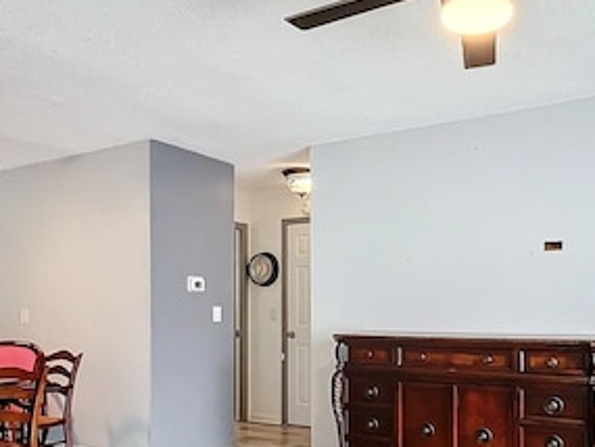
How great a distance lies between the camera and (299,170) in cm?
575

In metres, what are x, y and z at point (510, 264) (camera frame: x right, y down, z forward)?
(1.40, 0.27, 3.96)

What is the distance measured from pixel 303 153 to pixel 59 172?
81.4 inches

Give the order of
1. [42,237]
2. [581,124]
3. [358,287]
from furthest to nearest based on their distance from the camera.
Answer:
[42,237]
[358,287]
[581,124]

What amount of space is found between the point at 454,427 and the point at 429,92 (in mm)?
1995

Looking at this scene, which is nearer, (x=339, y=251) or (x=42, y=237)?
(x=339, y=251)

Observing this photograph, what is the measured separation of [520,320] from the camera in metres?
3.86

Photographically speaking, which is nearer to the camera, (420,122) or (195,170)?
(420,122)

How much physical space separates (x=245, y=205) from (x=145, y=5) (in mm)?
4263

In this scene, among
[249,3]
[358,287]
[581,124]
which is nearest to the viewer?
[249,3]

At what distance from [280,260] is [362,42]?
3848mm

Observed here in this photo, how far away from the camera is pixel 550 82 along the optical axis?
359 cm

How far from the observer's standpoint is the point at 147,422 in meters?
4.75

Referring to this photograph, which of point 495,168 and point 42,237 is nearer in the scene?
point 495,168

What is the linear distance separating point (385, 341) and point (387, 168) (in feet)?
4.55

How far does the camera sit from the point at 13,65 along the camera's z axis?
3698mm

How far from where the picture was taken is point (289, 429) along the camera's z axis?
6220 mm

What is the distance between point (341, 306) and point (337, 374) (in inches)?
29.5

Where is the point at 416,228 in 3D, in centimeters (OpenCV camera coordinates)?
(85, 5, 442)

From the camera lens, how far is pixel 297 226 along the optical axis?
6.76 metres

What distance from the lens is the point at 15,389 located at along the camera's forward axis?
3.52m

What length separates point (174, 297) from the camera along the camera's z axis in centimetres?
505

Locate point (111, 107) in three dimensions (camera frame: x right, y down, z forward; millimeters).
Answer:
(-1141, -686, 4335)
